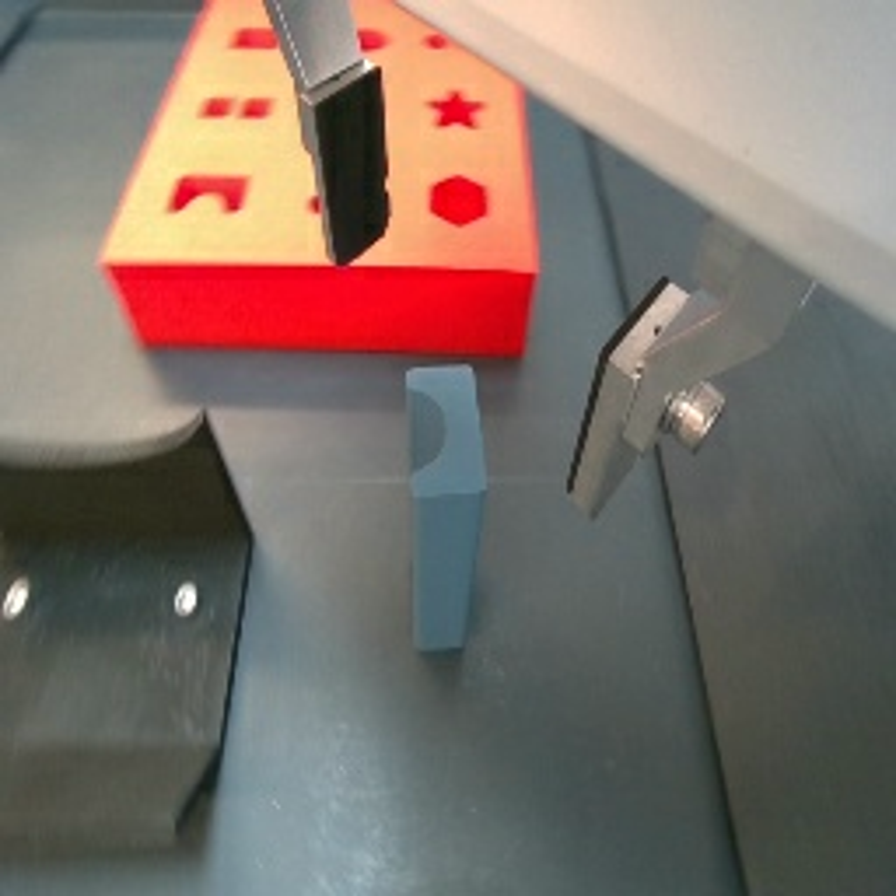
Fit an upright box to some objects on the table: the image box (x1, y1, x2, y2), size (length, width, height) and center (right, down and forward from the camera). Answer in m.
1. blue arch block: [406, 364, 486, 651], [0.039, 0.023, 0.100], [-0.003, 0.025, 0.215] m

